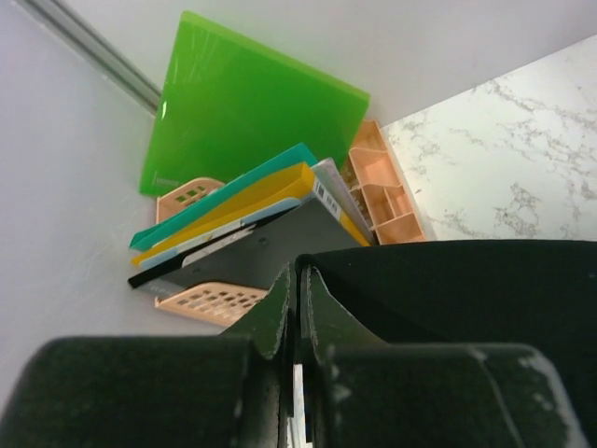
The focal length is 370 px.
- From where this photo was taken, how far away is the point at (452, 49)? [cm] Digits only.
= 60.3
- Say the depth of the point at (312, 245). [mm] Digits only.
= 417
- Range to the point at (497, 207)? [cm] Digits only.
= 57.7
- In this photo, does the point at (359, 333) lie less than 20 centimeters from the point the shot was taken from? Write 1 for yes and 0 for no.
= 1
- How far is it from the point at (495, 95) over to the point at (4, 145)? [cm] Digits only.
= 72.6
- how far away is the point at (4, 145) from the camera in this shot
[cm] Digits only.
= 35.8
